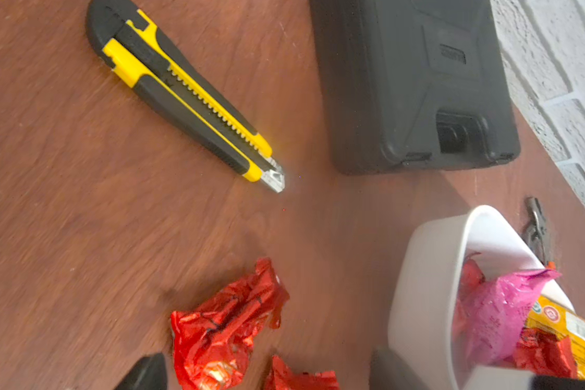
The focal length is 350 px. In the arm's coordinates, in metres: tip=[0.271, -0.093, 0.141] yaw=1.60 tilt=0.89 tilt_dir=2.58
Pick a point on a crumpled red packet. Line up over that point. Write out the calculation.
Crumpled red packet: at (224, 330)
Where the gripper would land: (139, 305)
Gap right in the image ≈ 0.044 m
Gap up in the image ≈ -0.013 m
Image right, in the arm's axes = (cos(yaw), sin(yaw)) = (cos(1.60), sin(1.60)) = (-0.029, 1.000)
Image up, in the arm's axes = (-sin(yaw), cos(yaw)) = (-1.000, -0.029)
Move = gap right × image right + gap up × image up = 0.044 × (-0.029, 1.000) + (-0.013) × (-1.000, -0.029) = (0.012, 0.044) m
Target = tip + move = (0.271, -0.093) + (0.012, 0.044) = (0.283, -0.049) m
Distance to move = √(0.012² + 0.044²) = 0.046 m
Lined up before the move (within 0.02 m)? 0.046 ≥ 0.02, so no
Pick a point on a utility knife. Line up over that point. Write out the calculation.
Utility knife: at (181, 87)
Where the gripper would land: (139, 305)
Gap right in the image ≈ 0.012 m
Gap up in the image ≈ 0.125 m
Image right, in the arm's axes = (cos(yaw), sin(yaw)) = (cos(1.60), sin(1.60)) = (-0.029, 1.000)
Image up, in the arm's axes = (-sin(yaw), cos(yaw)) = (-1.000, -0.029)
Move = gap right × image right + gap up × image up = 0.012 × (-0.029, 1.000) + 0.125 × (-1.000, -0.029) = (-0.125, 0.008) m
Target = tip + move = (0.271, -0.093) + (-0.125, 0.008) = (0.146, -0.085) m
Distance to move = √((-0.125)² + 0.008²) = 0.125 m
Lined up before the move (within 0.02 m)? 0.125 ≥ 0.02, so no
